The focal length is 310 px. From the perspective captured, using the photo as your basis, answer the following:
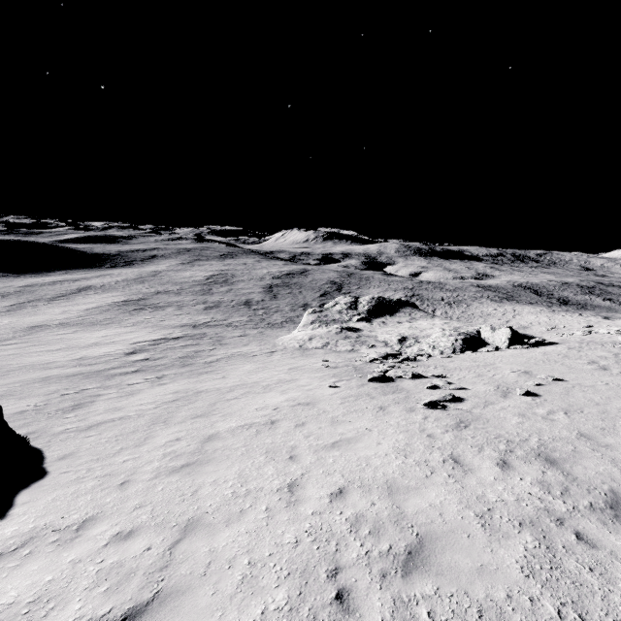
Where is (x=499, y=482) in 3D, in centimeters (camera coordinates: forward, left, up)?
(672, -409, -373)

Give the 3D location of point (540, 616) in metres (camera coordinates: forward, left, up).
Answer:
(3.89, -2.89, -3.83)

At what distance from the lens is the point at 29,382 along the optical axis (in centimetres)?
1836

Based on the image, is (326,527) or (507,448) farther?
(507,448)

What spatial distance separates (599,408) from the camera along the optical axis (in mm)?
10586

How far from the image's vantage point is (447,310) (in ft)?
205

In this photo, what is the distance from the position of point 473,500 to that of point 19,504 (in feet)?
32.0

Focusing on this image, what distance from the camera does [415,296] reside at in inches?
2936

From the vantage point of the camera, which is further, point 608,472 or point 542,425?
point 542,425

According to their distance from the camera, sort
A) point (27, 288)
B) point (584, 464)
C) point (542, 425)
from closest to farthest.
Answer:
point (584, 464)
point (542, 425)
point (27, 288)

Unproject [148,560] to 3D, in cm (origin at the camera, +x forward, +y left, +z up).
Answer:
(509, 265, -409)

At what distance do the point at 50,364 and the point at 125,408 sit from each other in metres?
14.6

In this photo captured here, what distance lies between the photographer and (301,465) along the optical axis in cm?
794

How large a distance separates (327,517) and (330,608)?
5.85ft

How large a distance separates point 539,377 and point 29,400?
966 inches

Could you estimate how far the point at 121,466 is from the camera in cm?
842

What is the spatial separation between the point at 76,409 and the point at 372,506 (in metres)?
13.7

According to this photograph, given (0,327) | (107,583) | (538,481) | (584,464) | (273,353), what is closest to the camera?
(107,583)

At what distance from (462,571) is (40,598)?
6.17 meters

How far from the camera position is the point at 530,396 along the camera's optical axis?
12227mm

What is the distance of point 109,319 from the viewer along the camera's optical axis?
46281mm

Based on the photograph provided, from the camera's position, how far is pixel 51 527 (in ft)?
19.9

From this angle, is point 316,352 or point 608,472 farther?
point 316,352
